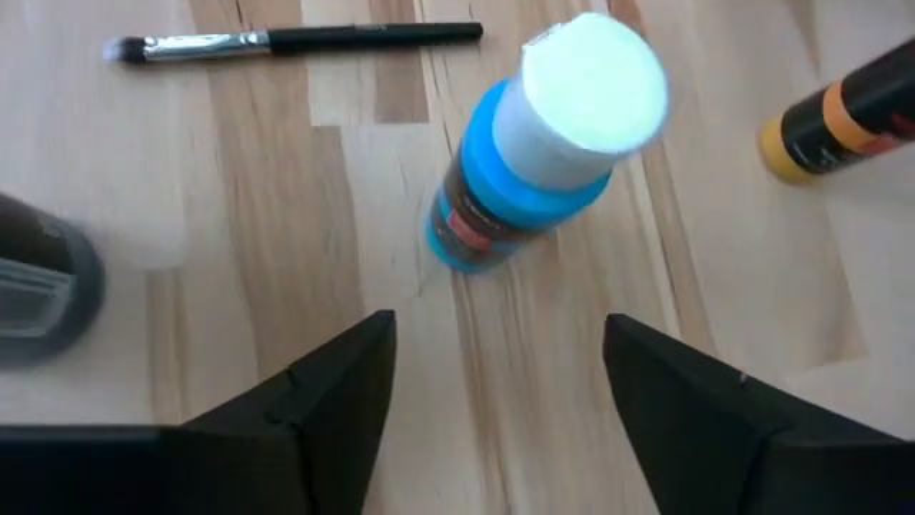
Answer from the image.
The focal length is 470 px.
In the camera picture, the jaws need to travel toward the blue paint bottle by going up.
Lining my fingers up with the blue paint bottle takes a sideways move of 0.007 meters to the right.
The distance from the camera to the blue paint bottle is 0.078 meters.
